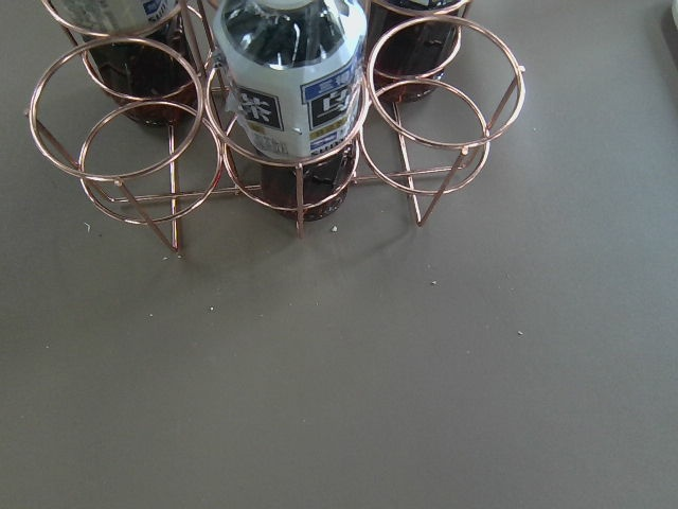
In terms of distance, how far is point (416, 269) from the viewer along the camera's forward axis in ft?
1.175

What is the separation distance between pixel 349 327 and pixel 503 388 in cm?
11.3

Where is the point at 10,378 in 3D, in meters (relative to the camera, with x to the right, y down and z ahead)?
(-0.214, 0.079, 0.319)

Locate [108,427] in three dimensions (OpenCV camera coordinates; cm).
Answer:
(-14.7, 10.9, 31.4)

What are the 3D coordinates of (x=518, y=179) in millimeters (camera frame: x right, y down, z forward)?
(140, -61, 385)

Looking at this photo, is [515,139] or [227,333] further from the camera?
[515,139]

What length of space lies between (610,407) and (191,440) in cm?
28.1

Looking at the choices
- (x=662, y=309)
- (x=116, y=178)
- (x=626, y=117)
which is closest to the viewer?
(x=116, y=178)

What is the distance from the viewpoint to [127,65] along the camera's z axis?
0.983ft

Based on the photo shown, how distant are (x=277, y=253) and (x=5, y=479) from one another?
0.720 ft

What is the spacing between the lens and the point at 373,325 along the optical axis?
34.4 centimetres

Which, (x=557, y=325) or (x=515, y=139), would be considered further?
(x=515, y=139)

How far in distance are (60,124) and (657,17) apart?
0.519m

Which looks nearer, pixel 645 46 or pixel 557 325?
pixel 557 325

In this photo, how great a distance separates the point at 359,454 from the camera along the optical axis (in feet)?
1.044

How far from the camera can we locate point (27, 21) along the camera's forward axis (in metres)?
0.403

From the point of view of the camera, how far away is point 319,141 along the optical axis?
239mm

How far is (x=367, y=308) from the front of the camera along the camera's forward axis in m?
0.348

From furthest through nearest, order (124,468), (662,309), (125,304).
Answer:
(662,309), (125,304), (124,468)

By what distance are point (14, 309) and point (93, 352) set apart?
0.209ft

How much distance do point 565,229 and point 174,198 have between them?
0.293 m

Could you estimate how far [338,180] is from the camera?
0.309 m

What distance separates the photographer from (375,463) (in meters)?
0.317
